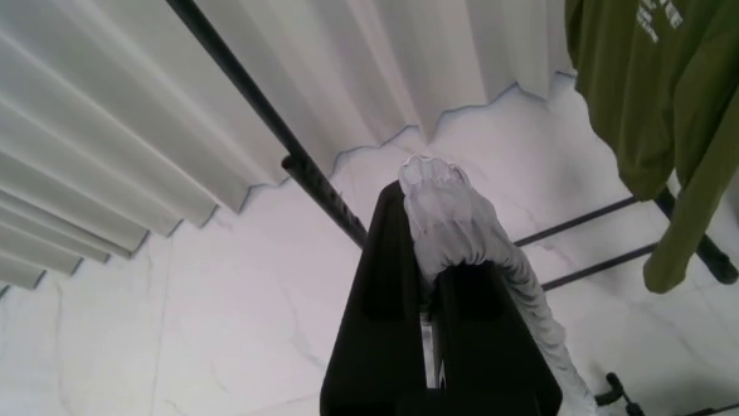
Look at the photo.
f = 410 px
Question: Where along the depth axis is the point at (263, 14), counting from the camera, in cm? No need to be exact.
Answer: ~110 cm

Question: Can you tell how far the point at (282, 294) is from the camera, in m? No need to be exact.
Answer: ~1.37 m

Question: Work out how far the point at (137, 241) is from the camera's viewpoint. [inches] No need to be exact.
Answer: ~66 in

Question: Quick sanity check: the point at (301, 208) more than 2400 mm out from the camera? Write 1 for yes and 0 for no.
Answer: 0

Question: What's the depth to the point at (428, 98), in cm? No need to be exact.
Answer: ~138 cm

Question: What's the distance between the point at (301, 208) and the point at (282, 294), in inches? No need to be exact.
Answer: ~13 in

